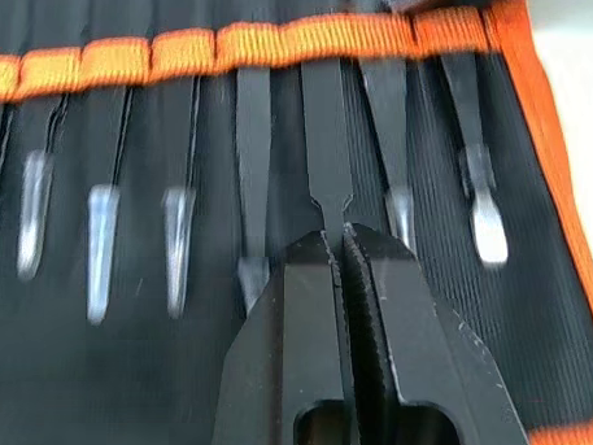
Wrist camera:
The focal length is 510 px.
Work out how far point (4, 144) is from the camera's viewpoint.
~116 millimetres
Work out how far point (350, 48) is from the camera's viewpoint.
~112 millimetres
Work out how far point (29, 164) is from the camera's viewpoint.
~115 millimetres
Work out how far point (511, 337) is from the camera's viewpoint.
~104 millimetres
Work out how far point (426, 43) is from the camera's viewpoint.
~119 millimetres
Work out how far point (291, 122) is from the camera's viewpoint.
~112 millimetres
